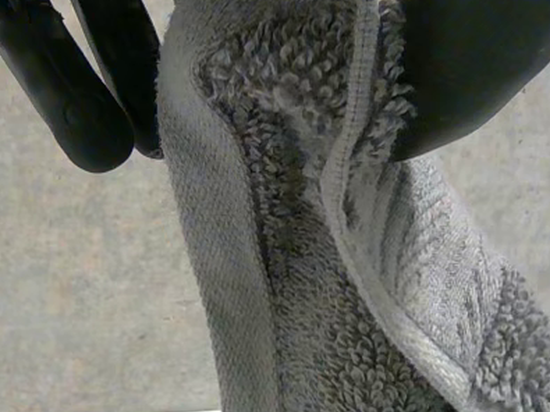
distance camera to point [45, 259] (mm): 648
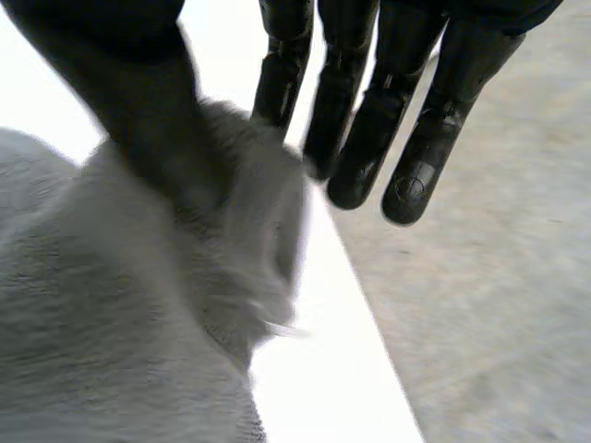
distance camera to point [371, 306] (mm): 640
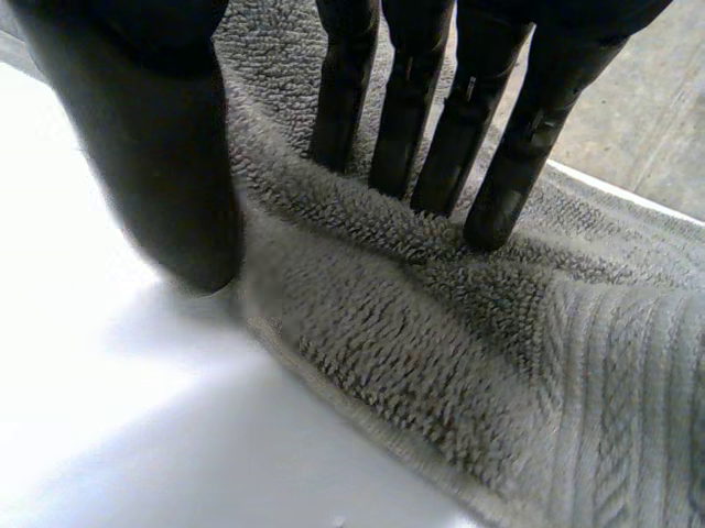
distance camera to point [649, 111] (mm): 509
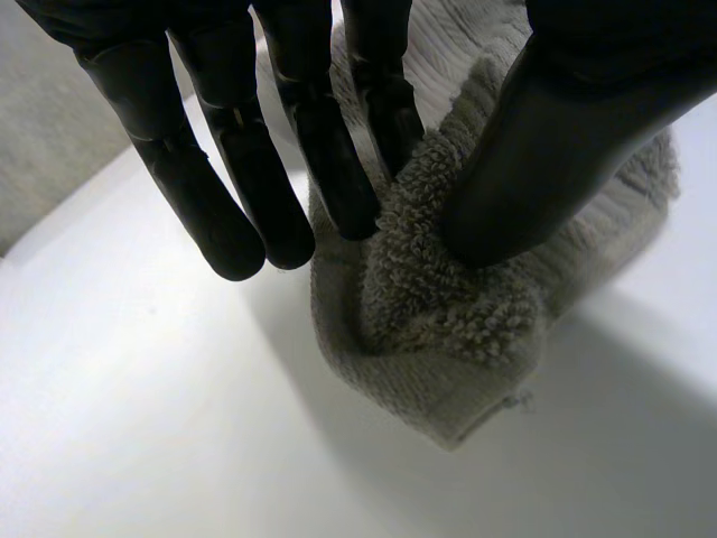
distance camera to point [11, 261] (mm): 538
